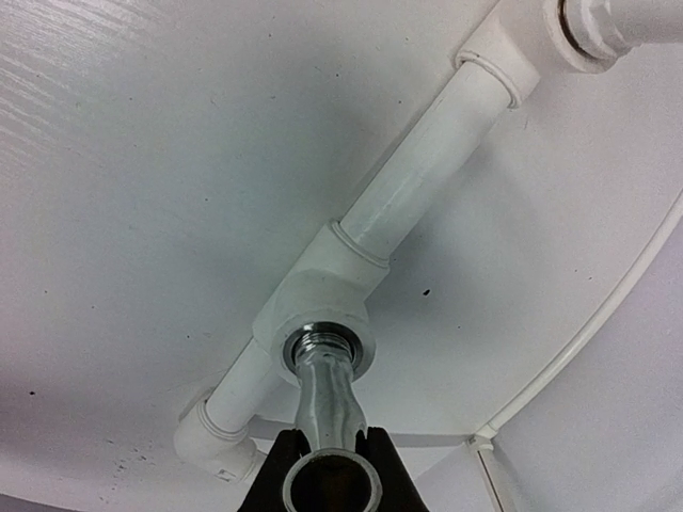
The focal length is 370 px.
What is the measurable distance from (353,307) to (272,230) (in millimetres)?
51

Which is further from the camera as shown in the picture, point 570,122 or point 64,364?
point 570,122

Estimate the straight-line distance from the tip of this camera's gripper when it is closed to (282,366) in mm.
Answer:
42

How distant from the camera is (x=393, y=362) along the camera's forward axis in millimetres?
248

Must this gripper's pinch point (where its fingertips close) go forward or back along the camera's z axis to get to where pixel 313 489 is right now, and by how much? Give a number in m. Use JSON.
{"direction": "back", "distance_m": 0.027}

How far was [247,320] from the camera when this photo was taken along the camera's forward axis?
17.9 centimetres

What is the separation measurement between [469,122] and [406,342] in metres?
0.156

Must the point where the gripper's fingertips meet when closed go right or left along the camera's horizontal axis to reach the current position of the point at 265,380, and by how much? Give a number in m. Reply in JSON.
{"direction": "left", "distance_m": 0.035}

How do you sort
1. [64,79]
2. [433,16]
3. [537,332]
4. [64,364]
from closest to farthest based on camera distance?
[64,79] → [433,16] → [64,364] → [537,332]

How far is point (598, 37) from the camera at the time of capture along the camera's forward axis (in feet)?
0.252

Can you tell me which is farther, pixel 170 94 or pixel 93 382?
pixel 93 382

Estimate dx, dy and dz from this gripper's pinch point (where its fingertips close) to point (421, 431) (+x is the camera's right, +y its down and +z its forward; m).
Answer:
(0.090, 0.134, 0.259)

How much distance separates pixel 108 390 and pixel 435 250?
0.203 metres

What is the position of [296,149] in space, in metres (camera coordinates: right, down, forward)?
(-0.015, -0.042, 0.139)

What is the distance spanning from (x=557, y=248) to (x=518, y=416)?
31.5 centimetres

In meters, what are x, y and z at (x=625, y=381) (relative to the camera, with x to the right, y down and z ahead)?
(0.371, 0.158, 0.346)

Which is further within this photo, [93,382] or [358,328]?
[93,382]

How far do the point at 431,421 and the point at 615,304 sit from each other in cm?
28.1

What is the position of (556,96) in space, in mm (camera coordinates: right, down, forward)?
(126, -90, 168)

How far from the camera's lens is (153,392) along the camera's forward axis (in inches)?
7.28

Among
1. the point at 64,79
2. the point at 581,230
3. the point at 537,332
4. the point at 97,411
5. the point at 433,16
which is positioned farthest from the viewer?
the point at 537,332

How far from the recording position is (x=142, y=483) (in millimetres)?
243

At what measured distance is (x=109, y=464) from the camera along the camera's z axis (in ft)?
0.701

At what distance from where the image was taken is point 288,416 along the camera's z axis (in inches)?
9.65

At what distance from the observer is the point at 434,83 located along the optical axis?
142 mm

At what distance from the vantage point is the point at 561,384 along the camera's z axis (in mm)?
413

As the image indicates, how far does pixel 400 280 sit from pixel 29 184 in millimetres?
185
